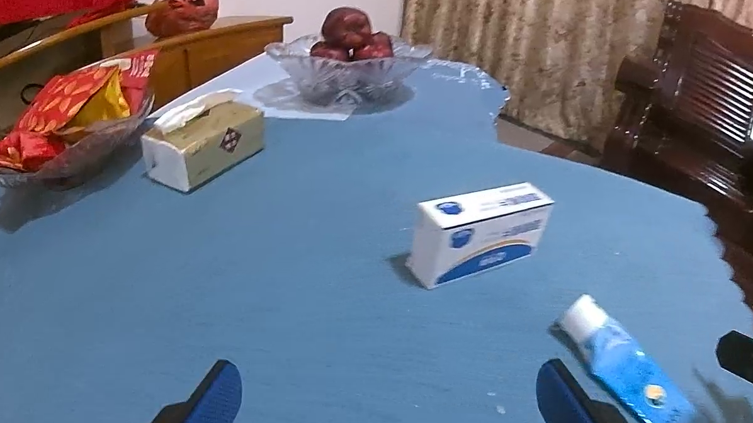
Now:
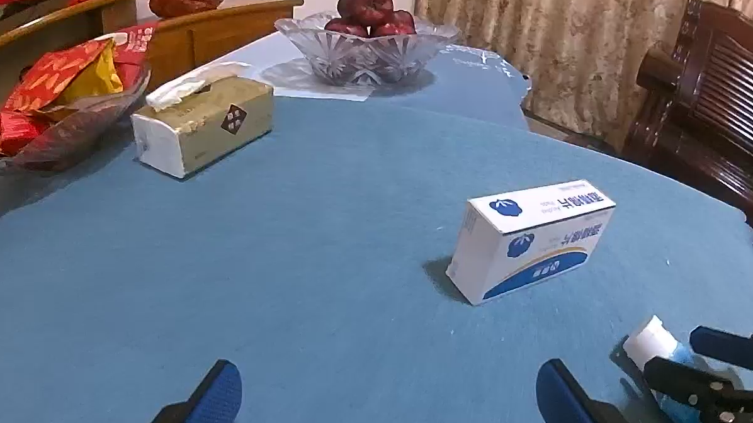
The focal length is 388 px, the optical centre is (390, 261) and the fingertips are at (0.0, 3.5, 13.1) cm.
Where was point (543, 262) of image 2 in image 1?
[488, 252]
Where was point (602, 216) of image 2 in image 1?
[541, 213]
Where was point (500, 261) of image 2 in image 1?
[445, 251]
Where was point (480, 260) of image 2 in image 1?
[429, 251]
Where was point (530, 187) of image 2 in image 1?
[475, 190]
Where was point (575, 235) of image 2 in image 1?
[515, 229]
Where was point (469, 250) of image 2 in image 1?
[422, 244]
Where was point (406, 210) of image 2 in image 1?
[377, 215]
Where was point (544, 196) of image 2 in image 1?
[485, 198]
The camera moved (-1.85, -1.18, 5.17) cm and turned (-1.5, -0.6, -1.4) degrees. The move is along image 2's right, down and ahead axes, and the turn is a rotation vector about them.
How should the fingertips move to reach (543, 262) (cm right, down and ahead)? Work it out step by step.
In image 1: (488, 252)
Lens distortion: too large to triangulate
Estimated depth ≈ 21.8 cm
Right of the camera ≈ 9.1 cm
Down from the camera ≈ 0.0 cm
Offset = (right, down, depth) − fingertips = (9.1, 0.0, 21.8) − (0.0, 3.5, 13.1) = (9.1, -3.5, 8.7) cm
Between the fingers? no
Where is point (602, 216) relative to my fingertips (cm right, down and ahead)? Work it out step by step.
In image 1: (541, 213)
Lens distortion: too large to triangulate
Estimated depth ≈ 21.9 cm
Right of the camera ≈ 13.5 cm
Down from the camera ≈ -2.9 cm
Offset = (right, down, depth) − fingertips = (13.5, -2.9, 21.9) − (0.0, 3.5, 13.1) = (13.5, -6.4, 8.8) cm
Between the fingers? no
